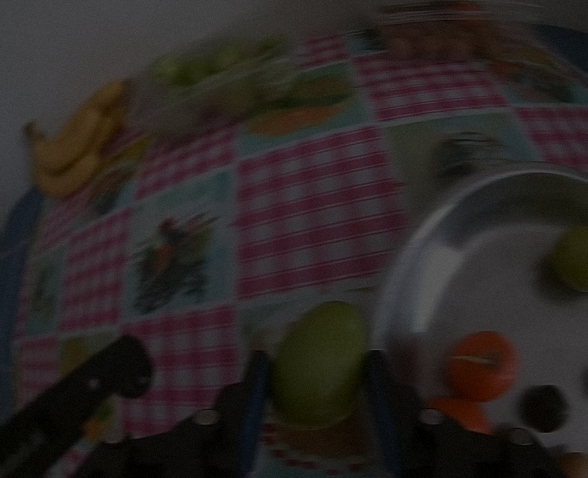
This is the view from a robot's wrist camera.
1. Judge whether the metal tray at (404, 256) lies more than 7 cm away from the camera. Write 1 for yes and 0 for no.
1
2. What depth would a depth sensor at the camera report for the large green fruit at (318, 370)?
10.2 cm
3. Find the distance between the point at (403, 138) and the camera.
22.2 cm
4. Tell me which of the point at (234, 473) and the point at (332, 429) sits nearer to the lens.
the point at (234, 473)
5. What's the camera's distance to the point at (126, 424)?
19.5 cm
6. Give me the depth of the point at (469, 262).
16.6 cm
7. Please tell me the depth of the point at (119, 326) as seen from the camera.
23.8 cm
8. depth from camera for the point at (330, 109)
25.9 cm
